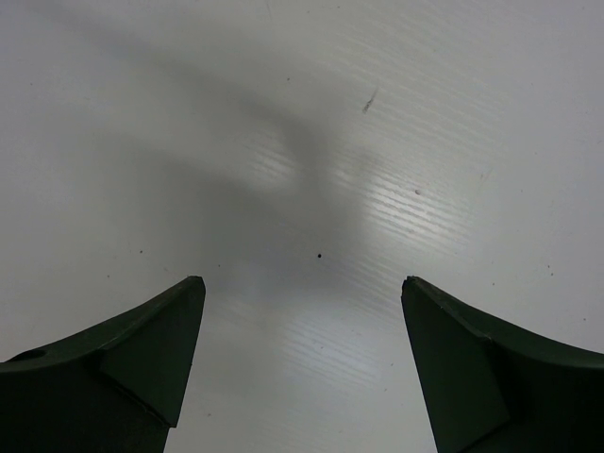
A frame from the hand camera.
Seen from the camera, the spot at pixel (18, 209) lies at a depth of 215 millimeters.
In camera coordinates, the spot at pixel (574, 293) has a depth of 229 millimeters.
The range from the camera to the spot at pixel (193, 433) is 248 millimeters.
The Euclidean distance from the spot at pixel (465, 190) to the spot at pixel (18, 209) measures 262 millimeters.
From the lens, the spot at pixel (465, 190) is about 215 millimeters away.
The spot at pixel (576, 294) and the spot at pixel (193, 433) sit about 263 millimeters from each other.
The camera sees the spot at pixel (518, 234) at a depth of 221 millimeters.
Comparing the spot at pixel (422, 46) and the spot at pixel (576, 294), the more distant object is the spot at pixel (576, 294).
